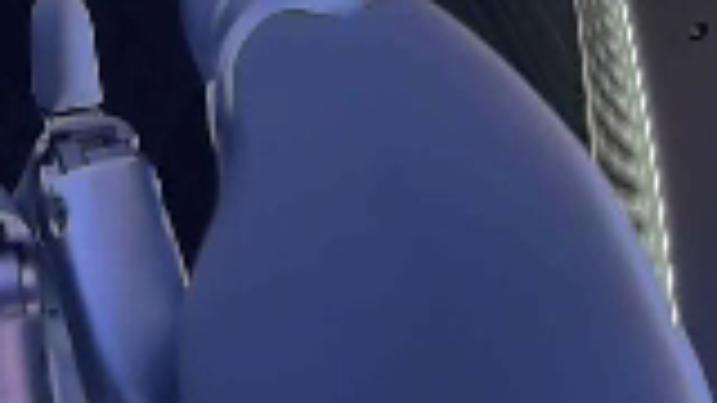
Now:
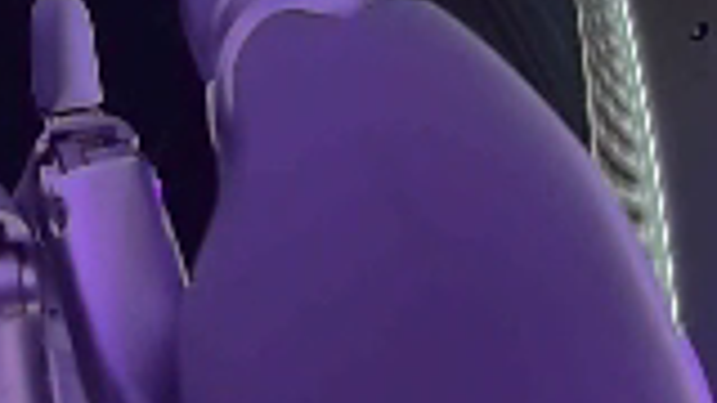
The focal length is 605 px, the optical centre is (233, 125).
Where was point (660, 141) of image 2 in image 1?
[660, 147]
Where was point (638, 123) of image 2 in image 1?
[637, 131]
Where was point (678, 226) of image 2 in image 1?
[678, 230]
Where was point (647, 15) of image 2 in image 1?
[646, 18]
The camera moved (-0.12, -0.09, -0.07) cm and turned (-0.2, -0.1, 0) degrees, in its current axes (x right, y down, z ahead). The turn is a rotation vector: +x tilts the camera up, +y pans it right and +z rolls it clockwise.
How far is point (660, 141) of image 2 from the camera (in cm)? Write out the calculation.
In image 1: (660, 147)
Lens distortion: too large to triangulate
Depth by eye ≈ 159.8 cm
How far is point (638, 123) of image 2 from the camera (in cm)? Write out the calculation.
In image 1: (637, 131)
Lens distortion: too large to triangulate
Depth by eye ≈ 171.0 cm
